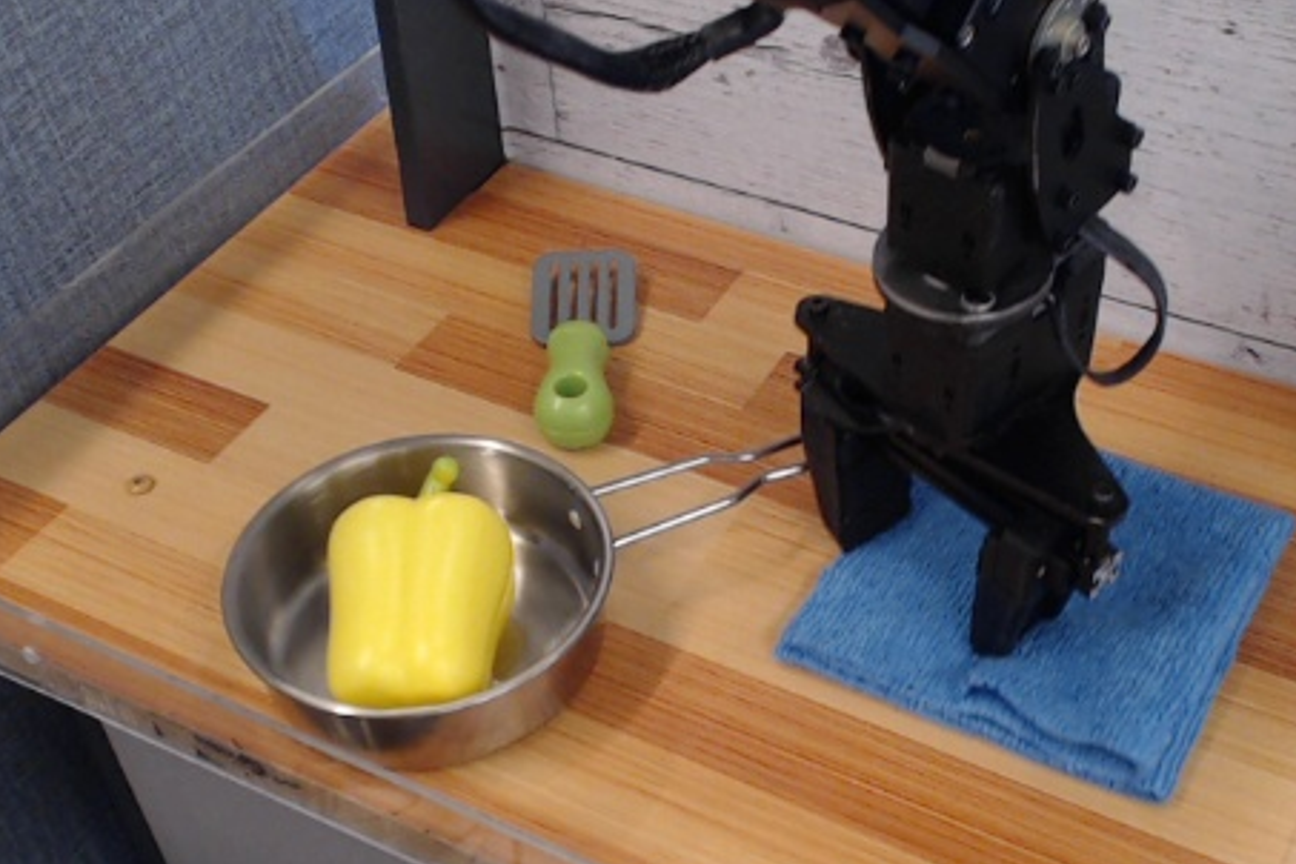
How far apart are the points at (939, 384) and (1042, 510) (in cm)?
4.0
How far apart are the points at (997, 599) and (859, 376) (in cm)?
6.4
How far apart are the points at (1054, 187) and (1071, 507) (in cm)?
7.9
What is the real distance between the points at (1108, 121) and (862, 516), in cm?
15.1
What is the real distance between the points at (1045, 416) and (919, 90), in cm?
8.5
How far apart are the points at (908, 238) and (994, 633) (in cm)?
11.0
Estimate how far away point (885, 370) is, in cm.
41.0
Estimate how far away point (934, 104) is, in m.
0.362
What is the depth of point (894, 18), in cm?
28.8
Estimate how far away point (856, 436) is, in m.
0.447
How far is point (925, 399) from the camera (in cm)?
40.4
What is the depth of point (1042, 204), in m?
0.347
